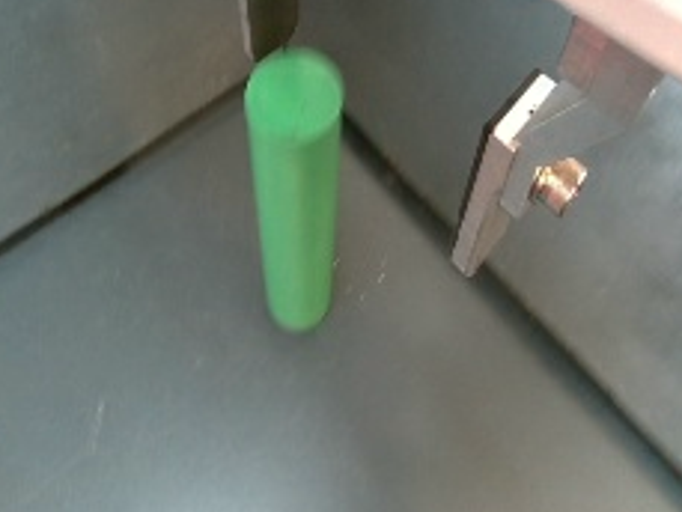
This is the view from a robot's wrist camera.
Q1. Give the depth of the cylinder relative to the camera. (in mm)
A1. about 154 millimetres

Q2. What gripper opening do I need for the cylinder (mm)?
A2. about 30 millimetres

